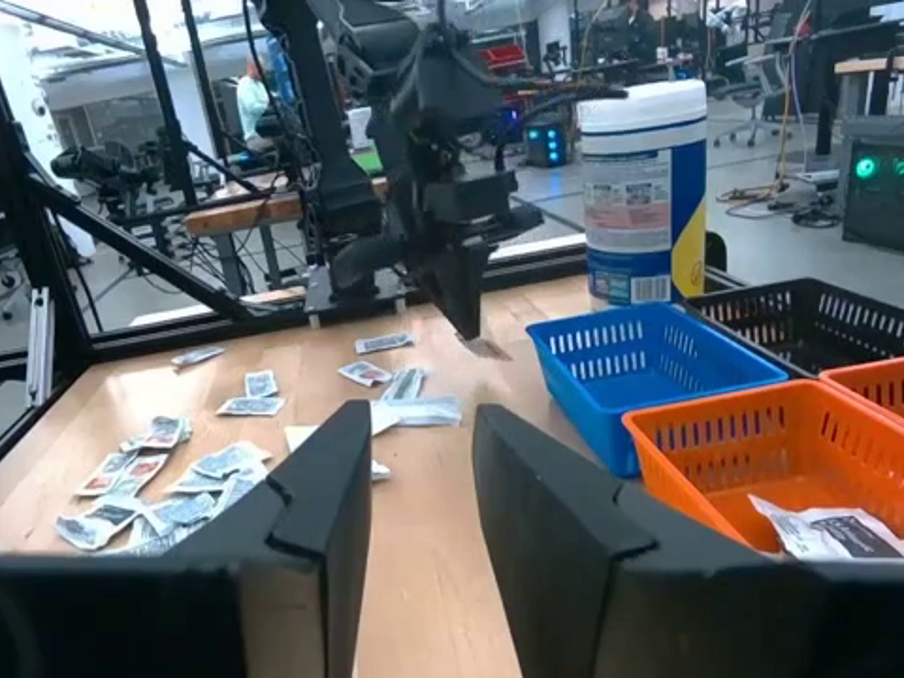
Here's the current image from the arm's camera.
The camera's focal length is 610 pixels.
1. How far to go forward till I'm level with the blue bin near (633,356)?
Roughly 0.366 metres.
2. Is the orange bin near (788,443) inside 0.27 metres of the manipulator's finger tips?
No.
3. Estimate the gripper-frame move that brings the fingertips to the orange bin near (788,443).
Right 0.235 metres, then down 0.125 metres, then forward 0.216 metres.
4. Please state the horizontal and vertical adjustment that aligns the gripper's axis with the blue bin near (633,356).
Right 0.205 metres, then down 0.131 metres.
